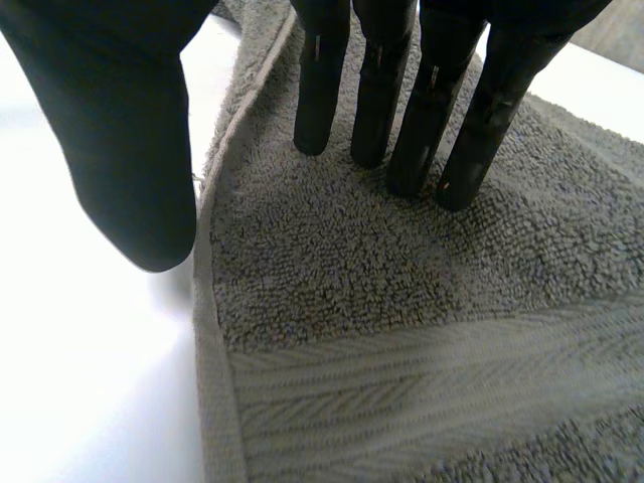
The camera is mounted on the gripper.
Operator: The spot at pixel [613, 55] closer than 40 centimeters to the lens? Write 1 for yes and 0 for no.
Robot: 0
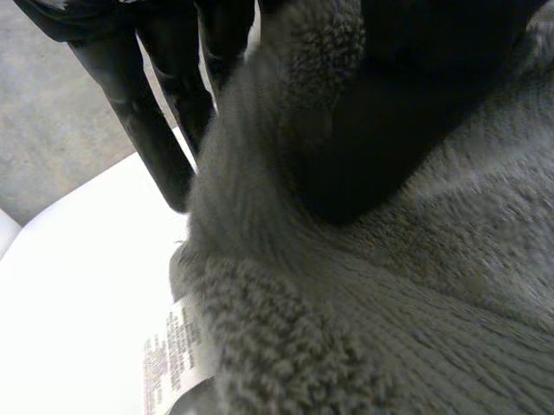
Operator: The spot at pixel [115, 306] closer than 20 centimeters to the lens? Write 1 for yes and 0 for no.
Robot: 0
